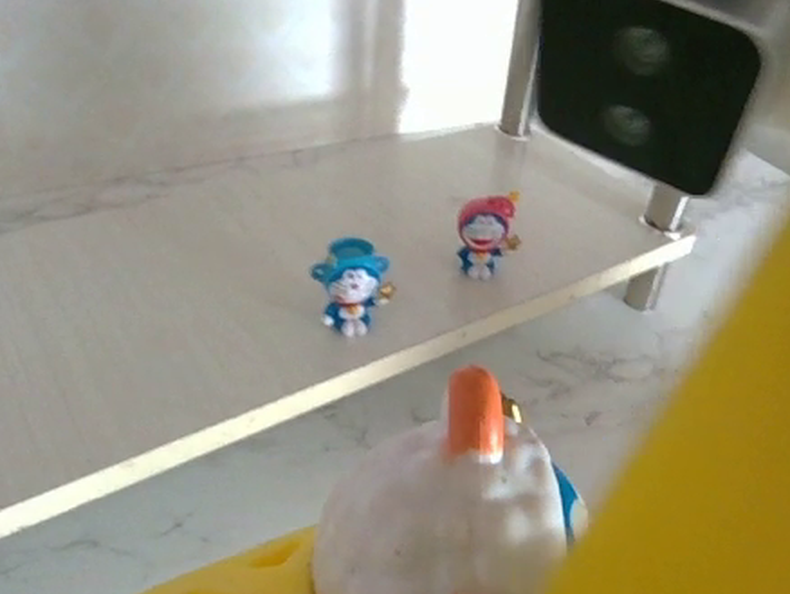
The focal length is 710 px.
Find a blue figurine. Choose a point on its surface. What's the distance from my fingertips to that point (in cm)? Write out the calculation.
Where the fingertips would meet: at (462, 571), depth ≈ 9.5 cm
Blue figurine: at (352, 271), depth ≈ 33.9 cm
Ahead = object depth - fingertip depth = 33.9 - 9.5 = 24.4 cm
Right of the fingertips ≈ -5.0 cm
Down from the fingertips ≈ -6.7 cm
Total distance = sqrt(ahead^2 + right^2 + down^2) = sqrt(24.4^2 + (-5.0)^2 + (-6.7)^2) = 25.8 cm
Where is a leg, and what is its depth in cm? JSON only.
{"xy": [661, 210], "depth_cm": 46.7}
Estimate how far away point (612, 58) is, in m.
0.121
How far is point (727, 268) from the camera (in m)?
0.573
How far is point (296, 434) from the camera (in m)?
0.396
